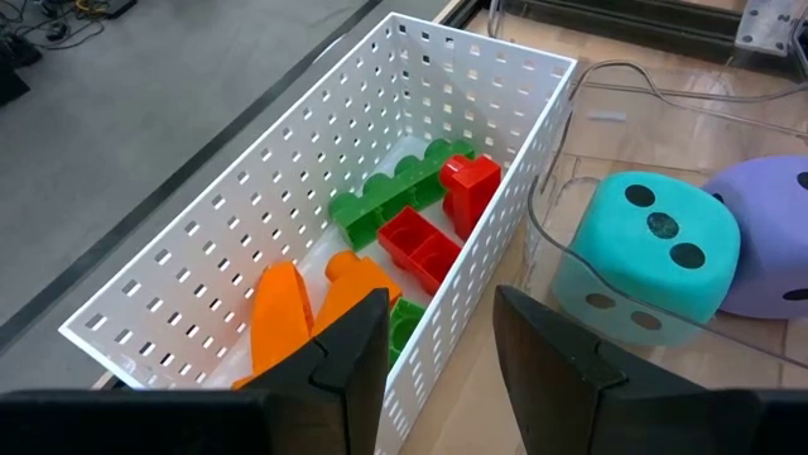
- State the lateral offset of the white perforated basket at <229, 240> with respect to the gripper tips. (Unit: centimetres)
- 11.8 cm left
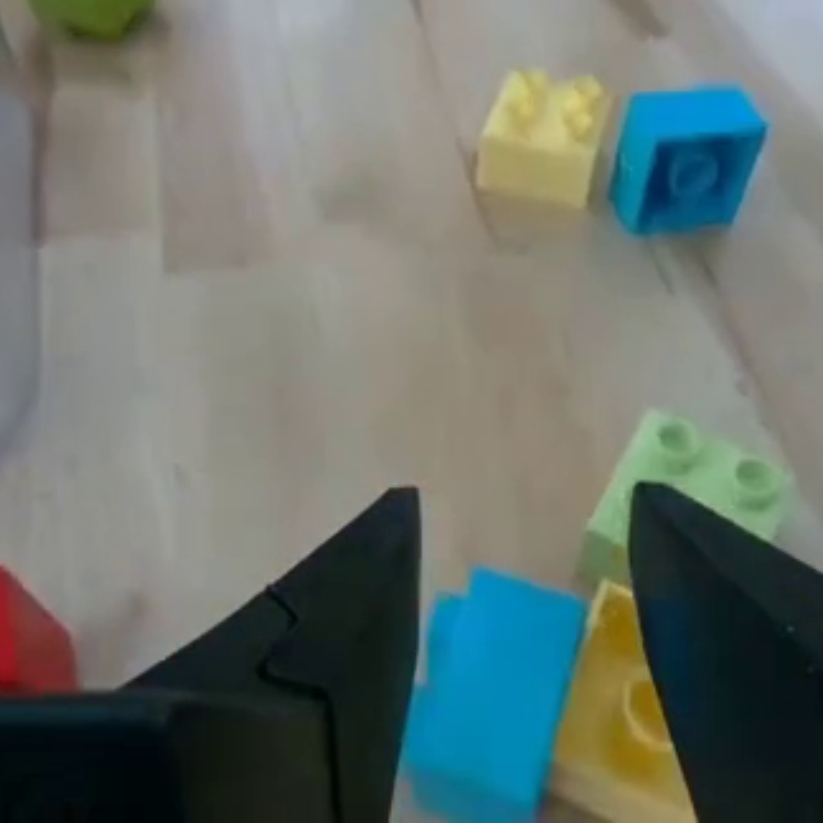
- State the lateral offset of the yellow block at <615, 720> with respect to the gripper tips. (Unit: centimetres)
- 1.5 cm right
